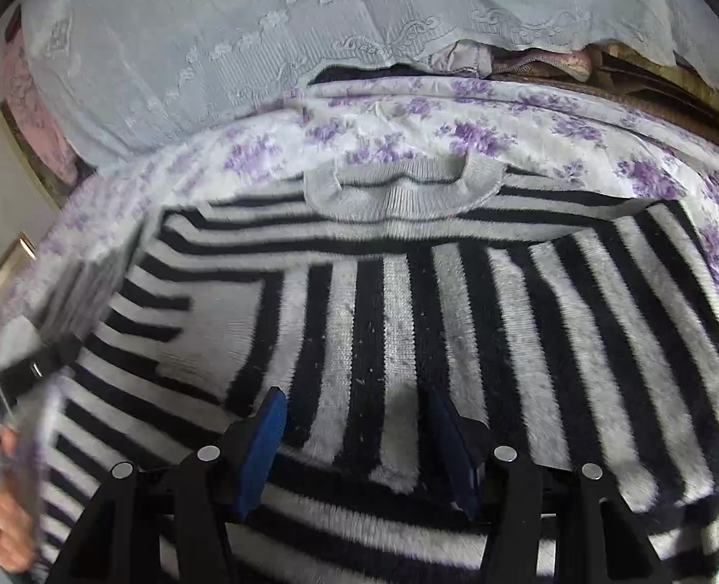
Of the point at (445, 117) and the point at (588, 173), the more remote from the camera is the point at (445, 117).
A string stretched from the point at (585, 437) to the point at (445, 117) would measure 27.3 centimetres.
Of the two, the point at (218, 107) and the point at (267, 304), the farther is the point at (218, 107).
